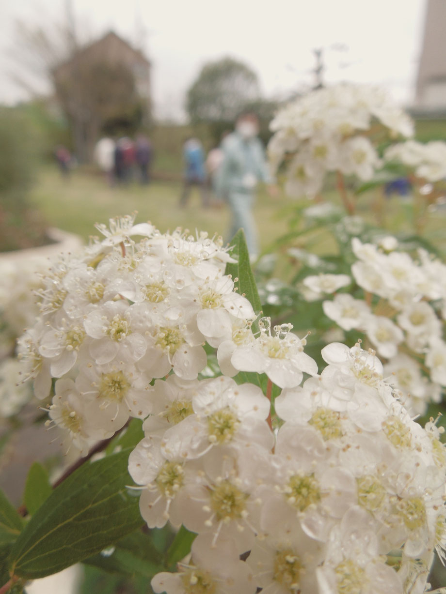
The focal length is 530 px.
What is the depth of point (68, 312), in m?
0.097
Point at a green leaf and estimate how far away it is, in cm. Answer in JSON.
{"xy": [79, 519], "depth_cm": 9.7}
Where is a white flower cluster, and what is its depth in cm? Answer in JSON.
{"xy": [128, 325], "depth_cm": 9.4}
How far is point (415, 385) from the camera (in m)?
0.116
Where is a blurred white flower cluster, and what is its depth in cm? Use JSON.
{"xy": [332, 135], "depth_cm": 13.9}
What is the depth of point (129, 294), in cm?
9.5
